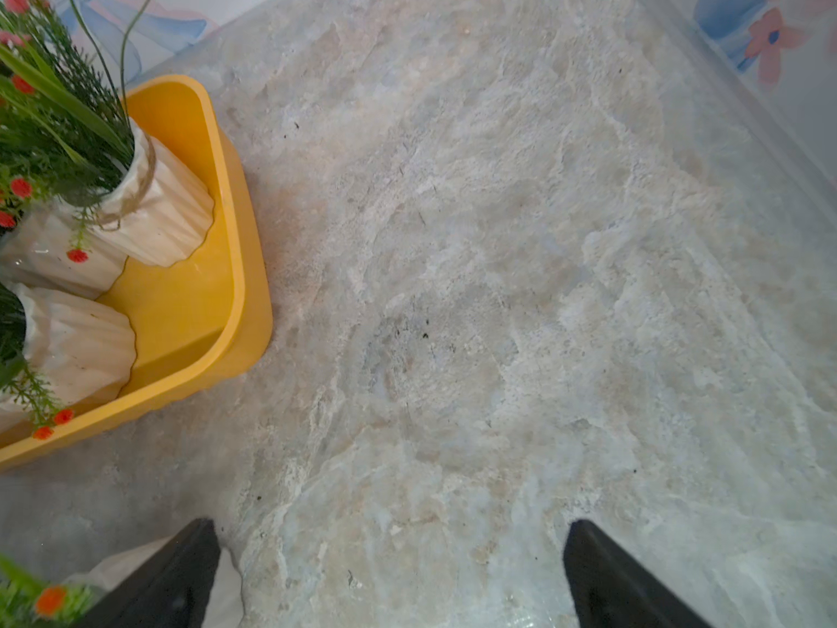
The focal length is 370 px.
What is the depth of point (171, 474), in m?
0.319
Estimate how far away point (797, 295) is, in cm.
26.1
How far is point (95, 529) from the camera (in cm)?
32.0
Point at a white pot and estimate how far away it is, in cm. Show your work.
Location: (157, 213)
Edge pixels: (124, 251), (179, 160)
Span in the image = √((179 − 124)² + (251 − 160)²) = 106 px
Actual span ≈ 8.8 cm
Distance from the camera = focal length × actual span / span in the image = 370 × 8.8 / 106 = 30.7 cm
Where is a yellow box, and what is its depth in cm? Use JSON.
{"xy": [197, 307], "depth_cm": 35.0}
